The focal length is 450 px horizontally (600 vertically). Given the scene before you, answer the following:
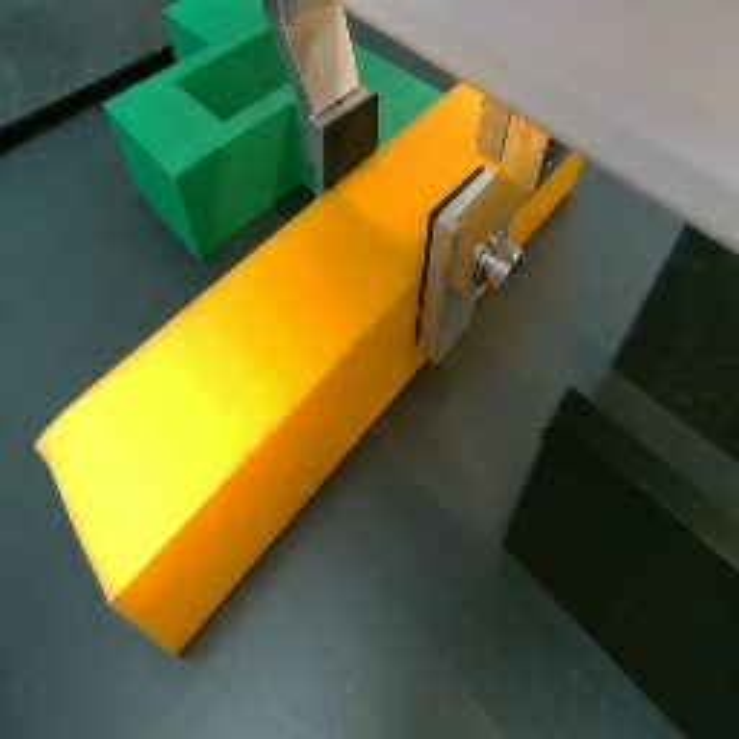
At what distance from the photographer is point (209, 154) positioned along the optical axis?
0.550 ft

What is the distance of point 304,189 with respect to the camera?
206 mm

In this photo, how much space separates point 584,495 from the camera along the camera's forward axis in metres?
0.090

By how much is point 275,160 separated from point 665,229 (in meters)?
0.163

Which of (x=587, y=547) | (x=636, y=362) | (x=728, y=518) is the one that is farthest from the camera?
(x=636, y=362)

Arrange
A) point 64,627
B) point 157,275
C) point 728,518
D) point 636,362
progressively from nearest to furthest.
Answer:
point 728,518
point 64,627
point 636,362
point 157,275

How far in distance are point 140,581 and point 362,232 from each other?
0.272ft

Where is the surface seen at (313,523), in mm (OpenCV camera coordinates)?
(-14, 32, 129)

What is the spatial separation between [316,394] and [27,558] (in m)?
0.094

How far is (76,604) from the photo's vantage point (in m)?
0.121

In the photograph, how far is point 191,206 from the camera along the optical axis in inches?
6.76

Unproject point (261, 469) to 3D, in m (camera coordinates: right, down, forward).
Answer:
(-0.022, 0.016, 0.102)

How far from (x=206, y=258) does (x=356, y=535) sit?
110 millimetres

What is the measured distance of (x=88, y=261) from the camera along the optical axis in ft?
0.616

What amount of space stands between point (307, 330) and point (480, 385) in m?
0.067

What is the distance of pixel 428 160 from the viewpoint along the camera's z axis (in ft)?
0.456

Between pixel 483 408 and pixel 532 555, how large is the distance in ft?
0.134

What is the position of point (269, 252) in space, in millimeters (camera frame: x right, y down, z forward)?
(-24, -24, 121)

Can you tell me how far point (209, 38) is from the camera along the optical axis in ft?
0.714

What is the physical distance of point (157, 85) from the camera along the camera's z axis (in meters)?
0.195

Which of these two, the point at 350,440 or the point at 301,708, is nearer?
the point at 301,708

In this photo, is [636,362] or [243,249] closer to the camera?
[636,362]
